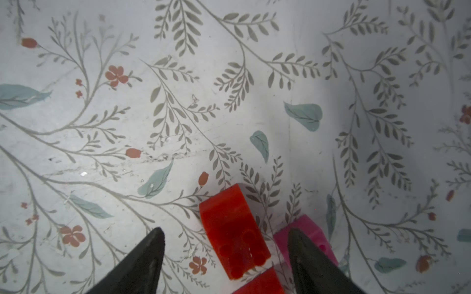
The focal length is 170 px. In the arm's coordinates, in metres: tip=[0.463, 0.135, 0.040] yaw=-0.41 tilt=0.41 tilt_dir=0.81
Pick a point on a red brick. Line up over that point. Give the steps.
Red brick: pixel (229, 216)
Going straight down, the gripper lands at: (226, 226)
Offset right in the picture ≈ 0.002 m
Offset up in the picture ≈ 0.005 m
Picture right, in the arm's axes = (cos(yaw), sin(yaw)) = (cos(-0.41), sin(-0.41)) = (0.917, -0.399)
Picture up, in the arm's axes = (-sin(yaw), cos(yaw)) = (0.399, 0.917)
Move = offset right × picture right + offset up × picture up = 0.002 × (0.917, -0.399) + 0.005 × (0.399, 0.917) = (0.004, 0.004) m
Goal = tip + move = (0.463, 0.135) + (0.004, 0.004) = (0.467, 0.139) m
Length of the move = √(0.004² + 0.004²) = 0.006 m
Lined up before moving (within 0.02 m)? 0.006 < 0.02, so yes
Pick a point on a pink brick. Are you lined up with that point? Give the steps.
Pink brick: pixel (313, 228)
Going straight down, the gripper lands at: (226, 226)
Offset right in the picture ≈ 0.063 m
Offset up in the picture ≈ -0.007 m
Picture right, in the arm's axes = (cos(yaw), sin(yaw)) = (cos(-0.41), sin(-0.41)) = (0.917, -0.399)
Picture up, in the arm's axes = (-sin(yaw), cos(yaw)) = (0.399, 0.917)
Move = offset right × picture right + offset up × picture up = 0.063 × (0.917, -0.399) + (-0.007) × (0.399, 0.917) = (0.055, -0.032) m
Goal = tip + move = (0.463, 0.135) + (0.055, -0.032) = (0.518, 0.103) m
Length of the move = √(0.055² + (-0.032)²) = 0.064 m
Lined up (within 0.02 m)? 0.064 ≥ 0.02, so no
